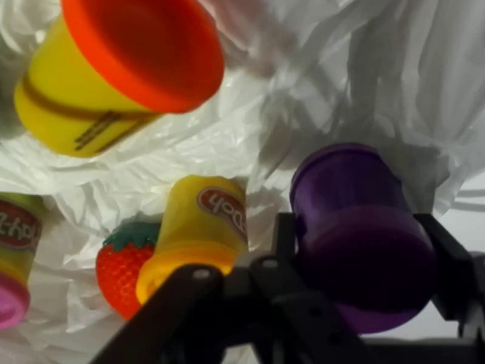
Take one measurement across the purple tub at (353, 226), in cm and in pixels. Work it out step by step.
Actual size ≈ 6.5 cm
Edges: (312, 154), (400, 325)
Size in pixels = √((400 - 312)² + (325 - 154)²) = 192 px
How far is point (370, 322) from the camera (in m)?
0.139
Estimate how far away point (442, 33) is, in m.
0.147
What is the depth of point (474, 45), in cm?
15.0
